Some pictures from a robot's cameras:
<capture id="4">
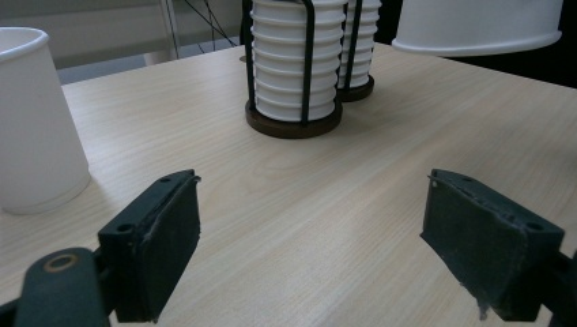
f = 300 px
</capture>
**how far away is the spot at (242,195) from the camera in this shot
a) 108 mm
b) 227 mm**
b) 227 mm

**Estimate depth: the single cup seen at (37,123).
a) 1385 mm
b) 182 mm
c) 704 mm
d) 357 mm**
b) 182 mm

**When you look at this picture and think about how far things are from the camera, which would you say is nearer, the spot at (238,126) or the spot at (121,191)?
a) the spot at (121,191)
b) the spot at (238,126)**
a) the spot at (121,191)

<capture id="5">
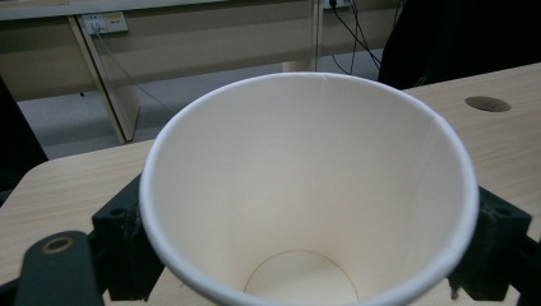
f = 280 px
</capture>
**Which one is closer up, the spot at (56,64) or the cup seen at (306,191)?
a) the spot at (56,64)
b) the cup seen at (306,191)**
b) the cup seen at (306,191)

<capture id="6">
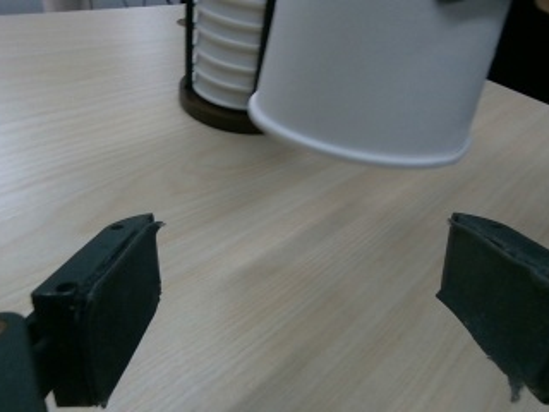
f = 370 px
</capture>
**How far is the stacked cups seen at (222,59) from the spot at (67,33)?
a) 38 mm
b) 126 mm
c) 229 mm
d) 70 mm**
c) 229 mm

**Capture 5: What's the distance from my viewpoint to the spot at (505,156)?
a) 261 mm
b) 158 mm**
a) 261 mm

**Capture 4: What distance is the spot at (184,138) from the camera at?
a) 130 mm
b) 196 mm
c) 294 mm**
c) 294 mm

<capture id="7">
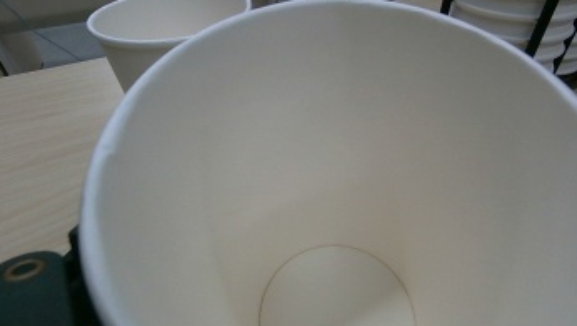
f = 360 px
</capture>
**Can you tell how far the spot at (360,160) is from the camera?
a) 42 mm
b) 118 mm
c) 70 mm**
b) 118 mm

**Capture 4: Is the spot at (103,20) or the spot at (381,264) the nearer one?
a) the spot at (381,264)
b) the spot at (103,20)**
a) the spot at (381,264)

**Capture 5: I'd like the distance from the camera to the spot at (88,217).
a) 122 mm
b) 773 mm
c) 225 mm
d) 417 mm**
c) 225 mm

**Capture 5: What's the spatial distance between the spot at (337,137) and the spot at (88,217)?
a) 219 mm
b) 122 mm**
a) 219 mm

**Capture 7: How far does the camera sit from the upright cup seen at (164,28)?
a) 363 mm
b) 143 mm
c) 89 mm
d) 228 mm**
d) 228 mm

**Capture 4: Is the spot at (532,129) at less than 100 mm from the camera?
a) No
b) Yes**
a) No

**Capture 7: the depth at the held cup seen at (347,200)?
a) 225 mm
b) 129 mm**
b) 129 mm

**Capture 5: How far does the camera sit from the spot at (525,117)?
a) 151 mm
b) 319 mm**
b) 319 mm

